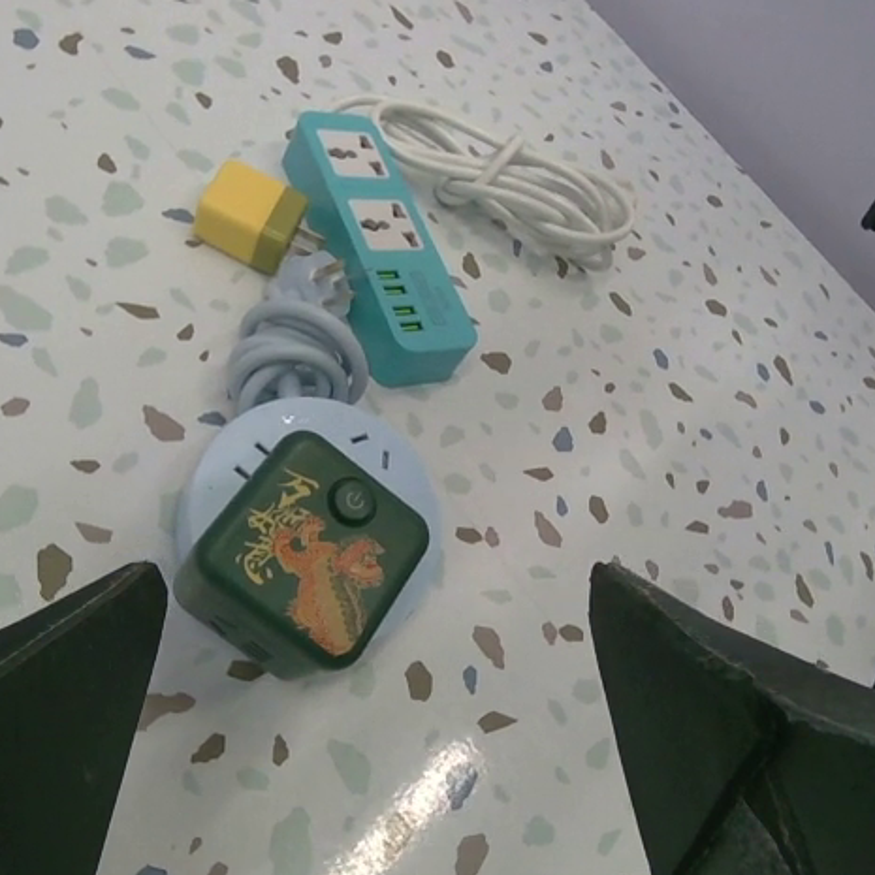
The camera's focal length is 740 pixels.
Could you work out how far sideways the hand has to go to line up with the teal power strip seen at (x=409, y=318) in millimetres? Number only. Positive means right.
7
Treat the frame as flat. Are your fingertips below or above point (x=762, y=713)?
above
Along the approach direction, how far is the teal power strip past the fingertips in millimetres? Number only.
205
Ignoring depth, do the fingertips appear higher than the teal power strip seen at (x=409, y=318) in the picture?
no
